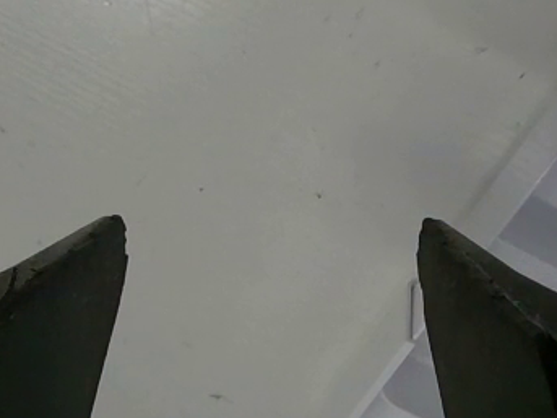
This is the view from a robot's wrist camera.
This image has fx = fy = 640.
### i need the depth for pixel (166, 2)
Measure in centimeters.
26.7 cm

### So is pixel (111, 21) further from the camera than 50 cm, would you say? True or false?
False

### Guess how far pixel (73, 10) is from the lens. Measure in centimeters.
27.8 cm

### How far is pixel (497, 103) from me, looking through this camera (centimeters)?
26.0 cm

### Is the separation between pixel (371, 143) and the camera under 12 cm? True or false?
False

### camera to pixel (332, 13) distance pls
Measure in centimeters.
25.5 cm

